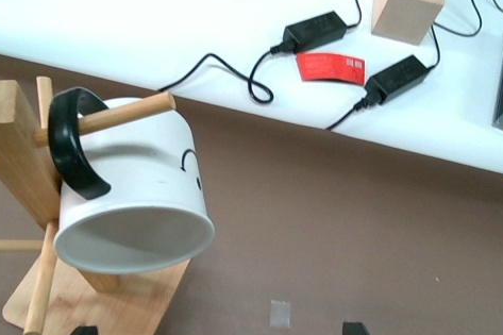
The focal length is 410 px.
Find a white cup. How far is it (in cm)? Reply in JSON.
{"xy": [150, 225], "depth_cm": 29.8}
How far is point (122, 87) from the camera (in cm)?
62.4
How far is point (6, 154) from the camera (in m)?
0.208
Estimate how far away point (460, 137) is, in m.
0.669
